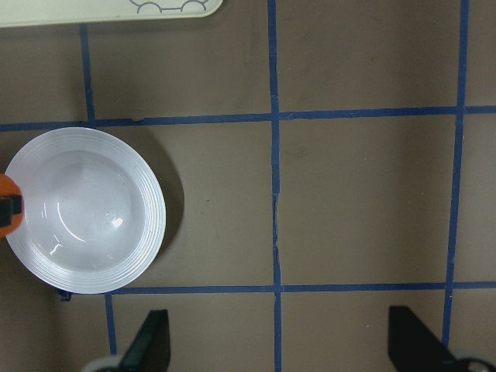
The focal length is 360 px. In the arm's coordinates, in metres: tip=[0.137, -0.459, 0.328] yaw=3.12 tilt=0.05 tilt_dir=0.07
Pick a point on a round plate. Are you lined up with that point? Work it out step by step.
Round plate: at (88, 235)
Going straight down, the gripper lands at: (271, 204)
Error right in the picture ≈ -0.254 m
Error up in the picture ≈ -0.040 m
Picture right, in the arm's axes = (cos(yaw), sin(yaw)) = (cos(3.12), sin(3.12)) = (-1.000, 0.022)
Picture up, in the arm's axes = (-sin(yaw), cos(yaw)) = (-0.022, -1.000)
Move = error right · picture right + error up · picture up = -0.254 · (-1.000, 0.022) + (-0.040) · (-0.022, -1.000) = (0.255, 0.034) m
Goal = tip + move = (0.137, -0.459) + (0.255, 0.034) = (0.392, -0.425) m
Length of the move = √(0.255² + 0.034²) = 0.257 m
Lined up (within 0.02 m)? 0.257 ≥ 0.02, so no
